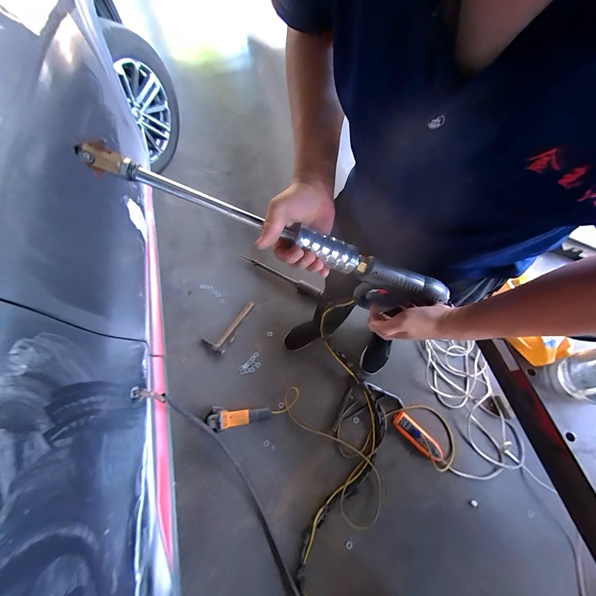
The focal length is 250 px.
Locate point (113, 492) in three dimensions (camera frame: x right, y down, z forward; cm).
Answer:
(-36.0, 37.9, 49.3)

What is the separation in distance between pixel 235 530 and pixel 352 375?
0.76 m

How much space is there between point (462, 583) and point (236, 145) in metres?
2.72

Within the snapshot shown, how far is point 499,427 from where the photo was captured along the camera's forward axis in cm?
108.0

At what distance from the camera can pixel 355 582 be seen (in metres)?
0.91

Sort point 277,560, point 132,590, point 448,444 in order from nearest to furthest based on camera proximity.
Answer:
point 132,590 → point 277,560 → point 448,444

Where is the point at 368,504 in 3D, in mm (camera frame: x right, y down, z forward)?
(280, 816, 1001)

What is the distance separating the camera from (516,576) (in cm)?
93.9

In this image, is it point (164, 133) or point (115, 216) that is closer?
point (115, 216)

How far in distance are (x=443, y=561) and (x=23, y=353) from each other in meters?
1.45

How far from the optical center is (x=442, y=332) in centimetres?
38.3

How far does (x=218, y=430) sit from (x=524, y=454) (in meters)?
1.28

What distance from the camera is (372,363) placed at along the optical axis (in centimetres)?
119.1

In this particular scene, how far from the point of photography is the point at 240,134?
2057 mm

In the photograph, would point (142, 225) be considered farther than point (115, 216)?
Yes

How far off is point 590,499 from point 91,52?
2038 millimetres

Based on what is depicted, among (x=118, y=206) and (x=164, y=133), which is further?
(x=164, y=133)

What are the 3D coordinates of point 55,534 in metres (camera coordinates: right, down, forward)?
(-0.362, 0.352, 0.377)

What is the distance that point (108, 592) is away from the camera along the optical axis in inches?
17.02

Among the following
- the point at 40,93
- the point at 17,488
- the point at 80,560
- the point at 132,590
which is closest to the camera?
the point at 17,488

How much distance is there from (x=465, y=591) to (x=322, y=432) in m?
0.73

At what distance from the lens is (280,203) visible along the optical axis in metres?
0.34

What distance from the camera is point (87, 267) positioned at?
642mm
